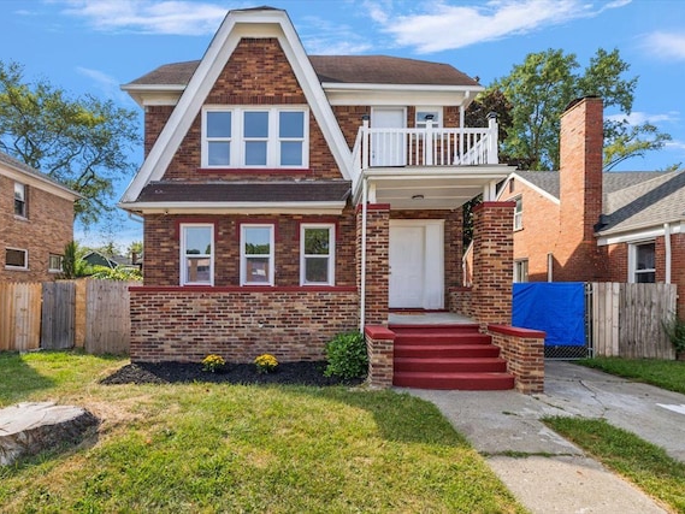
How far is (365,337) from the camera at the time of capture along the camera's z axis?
737 centimetres

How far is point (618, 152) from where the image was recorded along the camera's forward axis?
2894cm

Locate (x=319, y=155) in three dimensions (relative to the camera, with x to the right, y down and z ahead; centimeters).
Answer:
(-59, -262, 1016)

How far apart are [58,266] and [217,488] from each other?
1896 centimetres

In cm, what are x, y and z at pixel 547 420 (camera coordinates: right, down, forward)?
(269, 215, 515)

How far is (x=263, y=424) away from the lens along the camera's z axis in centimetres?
466

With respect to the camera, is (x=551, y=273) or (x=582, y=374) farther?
(x=551, y=273)

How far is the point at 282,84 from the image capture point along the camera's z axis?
33.1 ft

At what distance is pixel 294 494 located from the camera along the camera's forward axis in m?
3.36

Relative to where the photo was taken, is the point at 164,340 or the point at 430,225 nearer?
the point at 164,340

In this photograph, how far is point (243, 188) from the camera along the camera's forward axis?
386 inches

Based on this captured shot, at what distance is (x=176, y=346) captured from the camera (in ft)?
27.0

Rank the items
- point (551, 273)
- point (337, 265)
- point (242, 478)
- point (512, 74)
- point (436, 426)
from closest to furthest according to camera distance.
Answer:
1. point (242, 478)
2. point (436, 426)
3. point (337, 265)
4. point (551, 273)
5. point (512, 74)

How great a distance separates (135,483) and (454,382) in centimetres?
480

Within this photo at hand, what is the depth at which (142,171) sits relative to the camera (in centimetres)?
974

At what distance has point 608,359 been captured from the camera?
9.23 m

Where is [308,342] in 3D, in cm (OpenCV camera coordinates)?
(-71, 179, 820)

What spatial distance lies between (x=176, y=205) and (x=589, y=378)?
9.50m

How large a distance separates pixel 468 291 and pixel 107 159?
26.7 meters

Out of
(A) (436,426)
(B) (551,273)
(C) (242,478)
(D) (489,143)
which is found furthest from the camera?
(B) (551,273)

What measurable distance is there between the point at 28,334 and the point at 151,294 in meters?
5.04

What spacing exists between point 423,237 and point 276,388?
5.71 metres
